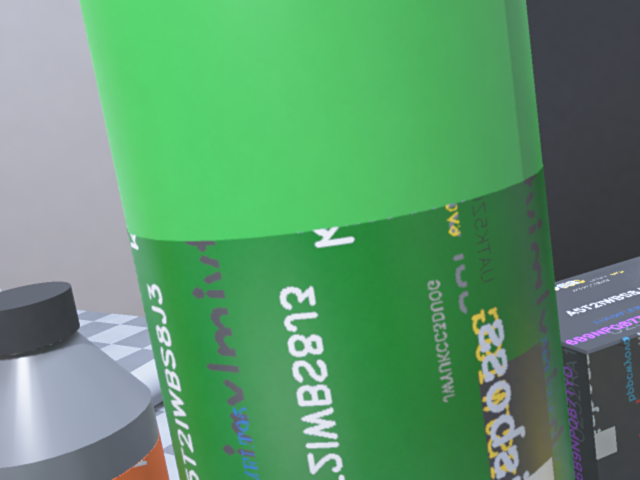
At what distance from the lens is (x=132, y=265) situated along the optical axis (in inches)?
118.54

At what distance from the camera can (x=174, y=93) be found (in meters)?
0.133

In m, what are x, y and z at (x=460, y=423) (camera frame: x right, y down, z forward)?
(0.025, 0.032, 0.141)

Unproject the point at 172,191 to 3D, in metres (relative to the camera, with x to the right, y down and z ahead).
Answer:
(-0.025, -0.008, 0.139)

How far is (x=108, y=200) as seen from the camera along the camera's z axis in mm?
2944

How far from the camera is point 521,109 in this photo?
0.146m

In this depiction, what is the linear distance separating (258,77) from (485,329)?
58 mm

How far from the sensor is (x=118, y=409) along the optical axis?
23.6 cm

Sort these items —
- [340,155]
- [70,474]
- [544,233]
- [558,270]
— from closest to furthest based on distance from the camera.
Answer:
1. [340,155]
2. [544,233]
3. [70,474]
4. [558,270]

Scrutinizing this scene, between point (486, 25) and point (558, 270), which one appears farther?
point (558, 270)

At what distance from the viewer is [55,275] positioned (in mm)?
2885

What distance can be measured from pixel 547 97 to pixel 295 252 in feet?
2.013

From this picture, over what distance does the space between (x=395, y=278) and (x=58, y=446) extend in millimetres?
132

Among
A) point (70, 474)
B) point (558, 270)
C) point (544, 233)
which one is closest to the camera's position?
point (544, 233)

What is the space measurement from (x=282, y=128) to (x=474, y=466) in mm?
69

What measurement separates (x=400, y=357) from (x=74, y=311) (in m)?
0.138

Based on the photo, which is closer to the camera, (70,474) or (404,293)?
(404,293)

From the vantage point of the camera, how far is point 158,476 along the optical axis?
0.247 metres

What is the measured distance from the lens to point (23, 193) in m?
2.805

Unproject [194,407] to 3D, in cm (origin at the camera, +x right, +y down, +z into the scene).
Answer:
(-2.4, 3.2, 15.2)

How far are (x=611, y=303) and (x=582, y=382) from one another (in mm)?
48

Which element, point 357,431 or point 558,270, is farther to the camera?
point 558,270

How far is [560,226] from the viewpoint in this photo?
0.721m
